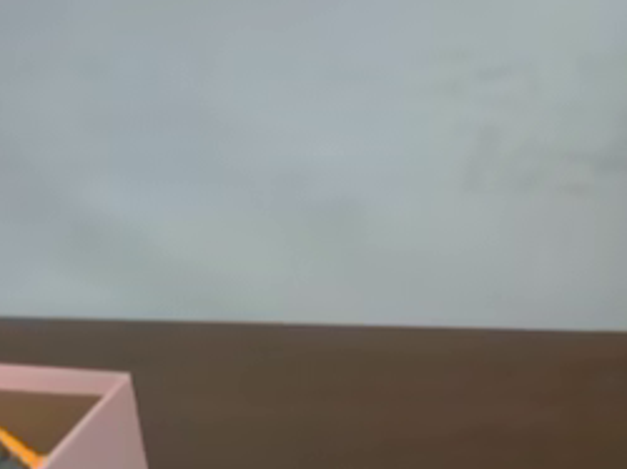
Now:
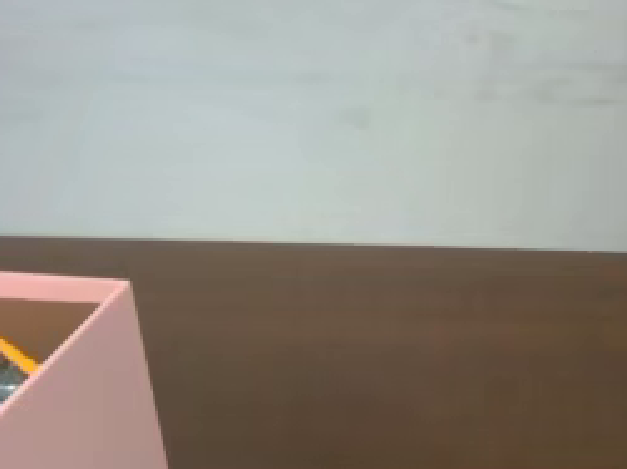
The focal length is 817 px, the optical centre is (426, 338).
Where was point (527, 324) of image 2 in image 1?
[518, 405]
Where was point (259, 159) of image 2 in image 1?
[256, 243]
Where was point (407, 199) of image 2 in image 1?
[399, 281]
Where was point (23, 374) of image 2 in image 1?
[25, 467]
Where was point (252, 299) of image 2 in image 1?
[247, 381]
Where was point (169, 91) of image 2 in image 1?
[169, 179]
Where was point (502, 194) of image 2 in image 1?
[492, 276]
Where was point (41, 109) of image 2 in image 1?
[45, 196]
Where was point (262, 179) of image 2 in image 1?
[258, 262]
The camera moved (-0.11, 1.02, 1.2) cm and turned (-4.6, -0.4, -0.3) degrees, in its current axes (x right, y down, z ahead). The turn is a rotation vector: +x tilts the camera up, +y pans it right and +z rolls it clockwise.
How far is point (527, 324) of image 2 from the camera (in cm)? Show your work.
In image 1: (518, 405)
Lens distortion: small
Without the rotation = (518, 405) rotated by (4.6, 0.4, 0.3) degrees = (523, 340)
Disparity in y = 340 - 324 = 16 px
Pixels from centre = 340 - 338 = 2 px
Depth = (focal length · move down - pixels from centre · move ahead) / disparity = (817 · 1.02 - 2 · 1.2) / 16 = (833.34 - 2.4) / 16 = 830.94 / 16 = 51.9 cm
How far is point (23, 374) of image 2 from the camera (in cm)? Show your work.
In image 1: (25, 467)
Lens distortion: small
Without the rotation = (25, 467) rotated by (4.6, 0.4, 0.3) degrees = (35, 398)
Disparity in y = 398 - 374 = 24 px
Pixels from centre = 398 - 338 = 60 px
Depth = (focal length · move down - pixels from centre · move ahead) / disparity = (817 · 1.02 - 60 · 1.2) / 24 = (833.34 - 72) / 24 = 761.34 / 24 = 31.7 cm
